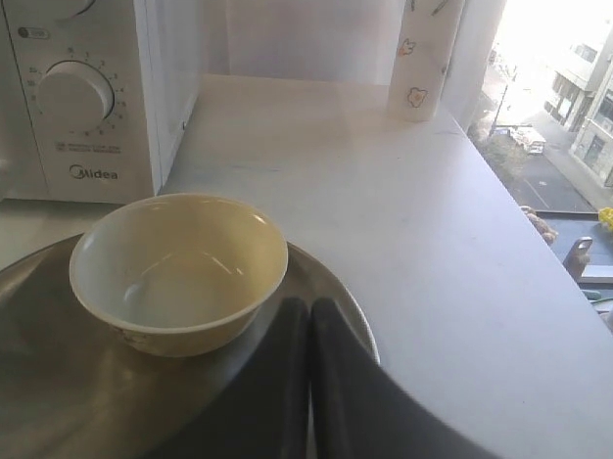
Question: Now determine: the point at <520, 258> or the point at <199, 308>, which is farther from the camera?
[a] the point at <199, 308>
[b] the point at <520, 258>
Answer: [b] the point at <520, 258>

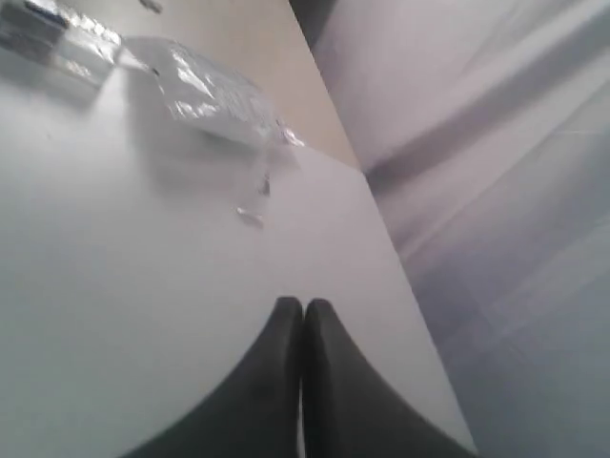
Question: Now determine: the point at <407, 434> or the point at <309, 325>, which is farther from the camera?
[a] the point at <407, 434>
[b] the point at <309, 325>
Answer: [b] the point at <309, 325>

